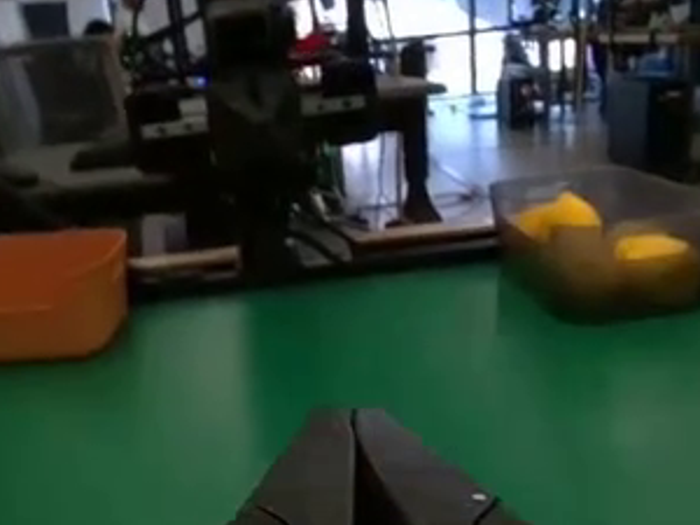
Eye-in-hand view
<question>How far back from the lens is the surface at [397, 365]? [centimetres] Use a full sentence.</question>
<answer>From where the picture was taken, the surface at [397, 365] is about 56.3 cm away.</answer>
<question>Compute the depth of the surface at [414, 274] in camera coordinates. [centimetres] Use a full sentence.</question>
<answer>The scene depth at the surface at [414, 274] is 77.1 cm.</answer>
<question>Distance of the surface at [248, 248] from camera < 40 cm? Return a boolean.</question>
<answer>False</answer>
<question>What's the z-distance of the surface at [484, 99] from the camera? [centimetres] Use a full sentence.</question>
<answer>The camera is separated from the surface at [484, 99] by 540.7 cm.</answer>
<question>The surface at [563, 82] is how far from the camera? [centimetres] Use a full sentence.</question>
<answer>The surface at [563, 82] appears at a camera distance of 542.1 cm.</answer>
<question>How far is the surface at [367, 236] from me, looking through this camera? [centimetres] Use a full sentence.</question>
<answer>In camera coordinates, the surface at [367, 236] has a depth of 85.2 cm.</answer>
